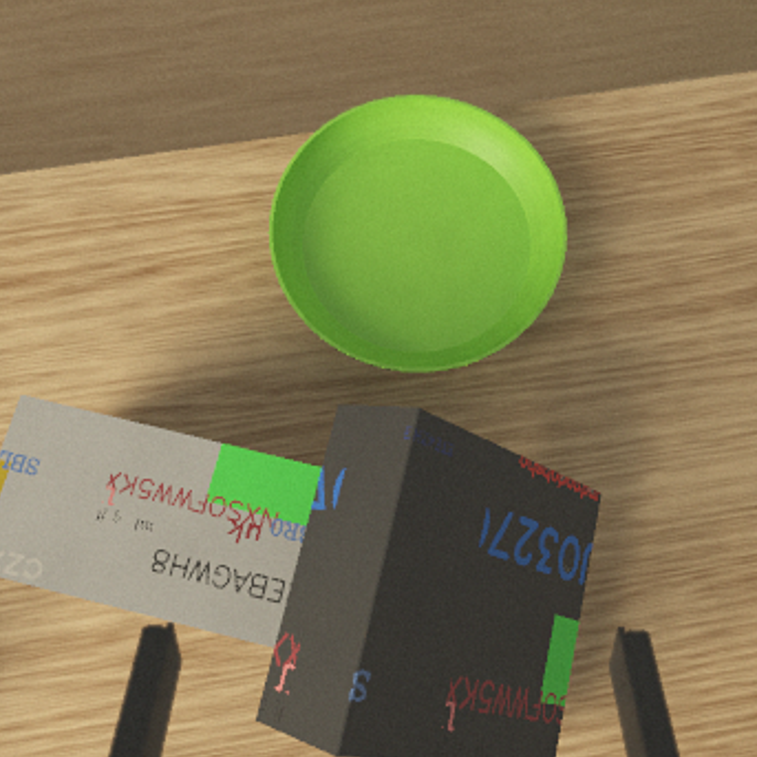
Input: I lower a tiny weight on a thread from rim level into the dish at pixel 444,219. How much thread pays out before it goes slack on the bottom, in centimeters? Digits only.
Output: 1.6
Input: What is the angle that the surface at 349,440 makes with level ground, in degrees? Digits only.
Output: 44
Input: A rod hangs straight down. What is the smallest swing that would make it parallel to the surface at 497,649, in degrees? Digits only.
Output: 44
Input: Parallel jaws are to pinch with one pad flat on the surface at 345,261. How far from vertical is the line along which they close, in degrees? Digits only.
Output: 0
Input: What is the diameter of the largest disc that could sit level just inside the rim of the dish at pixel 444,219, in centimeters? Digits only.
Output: 11.8
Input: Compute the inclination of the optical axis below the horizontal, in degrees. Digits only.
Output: 77
